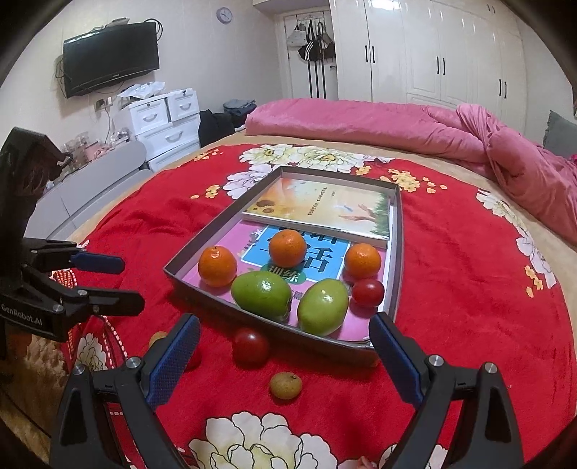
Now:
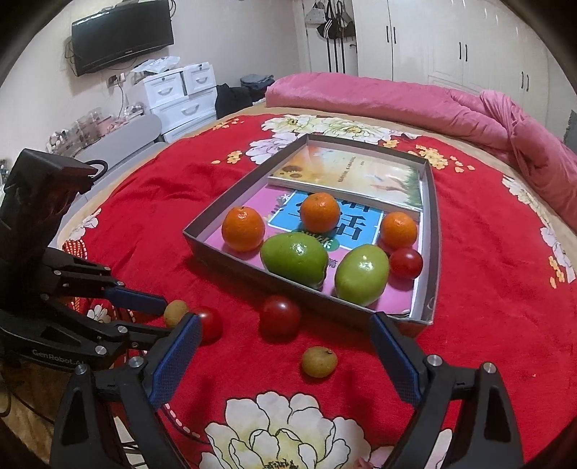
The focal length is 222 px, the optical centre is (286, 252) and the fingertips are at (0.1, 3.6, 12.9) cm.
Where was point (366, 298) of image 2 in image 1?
[325, 329]
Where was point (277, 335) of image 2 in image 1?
[248, 363]
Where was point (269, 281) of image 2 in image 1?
[239, 315]
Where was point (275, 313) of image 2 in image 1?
[245, 344]
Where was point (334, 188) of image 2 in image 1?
[303, 222]
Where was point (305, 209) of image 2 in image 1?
[273, 247]
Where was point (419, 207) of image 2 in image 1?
[386, 235]
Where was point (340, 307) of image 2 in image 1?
[301, 338]
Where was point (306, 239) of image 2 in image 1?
[270, 277]
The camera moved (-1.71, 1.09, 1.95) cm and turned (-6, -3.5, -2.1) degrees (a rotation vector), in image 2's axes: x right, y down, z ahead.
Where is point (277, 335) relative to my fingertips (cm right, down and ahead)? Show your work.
Same point in image 1: (248, 363)
Lens distortion: too large to triangulate
Estimated depth ≈ 16.0 cm
Right of the camera ≈ -0.7 cm
Down from the camera ≈ 6.3 cm
From the fingertips = (right, down, depth) − fingertips = (-0.7, 6.3, 16.0) − (0.1, 3.6, 12.9) = (-0.8, 2.7, 3.1) cm
If I closed now, would that point be between the fingertips? no
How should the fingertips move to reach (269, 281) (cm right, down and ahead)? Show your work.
Same point in image 1: (239, 315)
Lens distortion: too large to triangulate
Estimated depth ≈ 16.5 cm
Right of the camera = (x − centre x) × depth ÷ focal length = (269 − 286) × 16.5 ÷ 222 = -1.3 cm
Down from the camera = (y − centre y) × depth ÷ focal length = (281 − 252) × 16.5 ÷ 222 = 2.2 cm
From the fingertips = (right, down, depth) − fingertips = (-1.3, 2.2, 16.5) − (0.1, 3.6, 12.9) = (-1.4, -1.4, 3.6) cm
If I closed now, would that point be between the fingertips? no
